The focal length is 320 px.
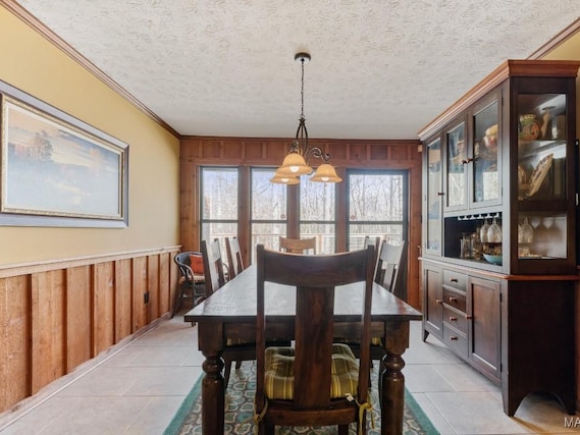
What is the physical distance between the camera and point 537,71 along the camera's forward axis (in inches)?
74.7

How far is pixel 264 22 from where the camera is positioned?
6.58 ft

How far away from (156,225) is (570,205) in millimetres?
3881

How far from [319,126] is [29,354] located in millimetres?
3477

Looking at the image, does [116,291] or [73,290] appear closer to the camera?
[73,290]

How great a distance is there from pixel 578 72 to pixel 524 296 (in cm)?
147

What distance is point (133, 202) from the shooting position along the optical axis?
11.0 feet

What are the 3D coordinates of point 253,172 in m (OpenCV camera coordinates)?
(-0.53, -0.66, 4.71)

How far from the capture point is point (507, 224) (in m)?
1.92

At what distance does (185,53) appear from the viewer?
7.85 feet

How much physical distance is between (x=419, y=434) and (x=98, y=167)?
304 cm

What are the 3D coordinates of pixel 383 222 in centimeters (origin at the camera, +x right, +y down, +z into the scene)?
(141, 8, 471)

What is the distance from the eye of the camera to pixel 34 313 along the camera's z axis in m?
2.11

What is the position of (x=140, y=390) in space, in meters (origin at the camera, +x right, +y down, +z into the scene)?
(-1.06, 1.23, 2.30)

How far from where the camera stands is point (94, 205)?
270cm

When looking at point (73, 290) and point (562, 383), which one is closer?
point (562, 383)

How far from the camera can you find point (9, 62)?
1947 mm

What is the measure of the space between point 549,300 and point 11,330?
10.7 feet

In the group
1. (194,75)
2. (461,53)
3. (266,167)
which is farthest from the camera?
(266,167)

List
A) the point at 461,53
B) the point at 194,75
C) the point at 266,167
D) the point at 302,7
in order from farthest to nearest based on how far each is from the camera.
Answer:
the point at 266,167, the point at 194,75, the point at 461,53, the point at 302,7

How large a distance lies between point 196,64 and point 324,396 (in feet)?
8.13

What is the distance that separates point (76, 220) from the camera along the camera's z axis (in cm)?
248
